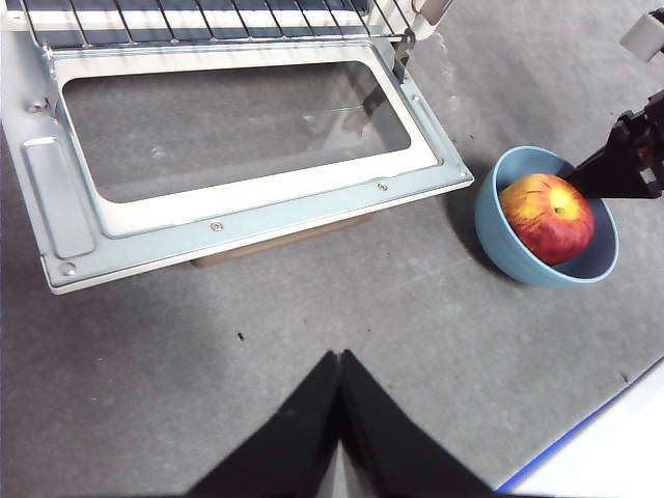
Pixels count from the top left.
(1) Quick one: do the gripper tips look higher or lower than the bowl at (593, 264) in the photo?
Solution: Lower.
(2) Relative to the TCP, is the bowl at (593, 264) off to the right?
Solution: Yes
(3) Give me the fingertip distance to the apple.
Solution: Approximately 28.0 cm.
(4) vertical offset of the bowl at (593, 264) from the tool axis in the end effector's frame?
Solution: Down by 6.9 cm.
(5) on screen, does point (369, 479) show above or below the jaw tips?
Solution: Below.
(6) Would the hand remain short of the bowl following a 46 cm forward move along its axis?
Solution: No
